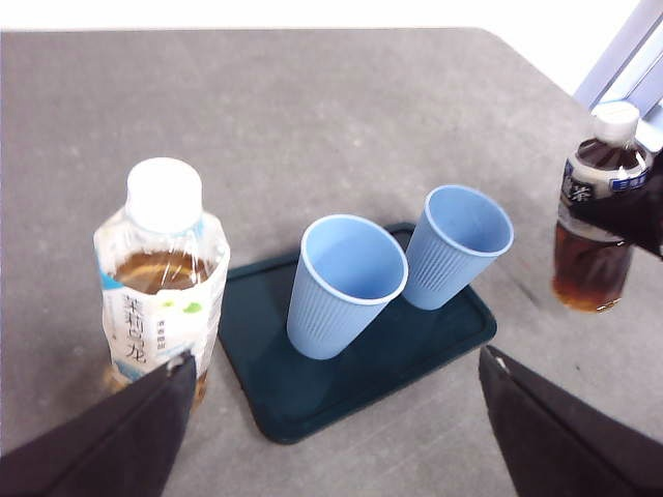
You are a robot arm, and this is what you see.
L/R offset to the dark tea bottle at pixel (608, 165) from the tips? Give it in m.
right 0.222

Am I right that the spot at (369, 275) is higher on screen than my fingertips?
Yep.

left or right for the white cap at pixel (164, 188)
left

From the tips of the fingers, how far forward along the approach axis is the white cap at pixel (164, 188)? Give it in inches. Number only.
4.0

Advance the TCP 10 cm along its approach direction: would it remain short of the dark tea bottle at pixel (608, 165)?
Yep.

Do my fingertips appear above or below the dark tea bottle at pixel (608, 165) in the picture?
Below.

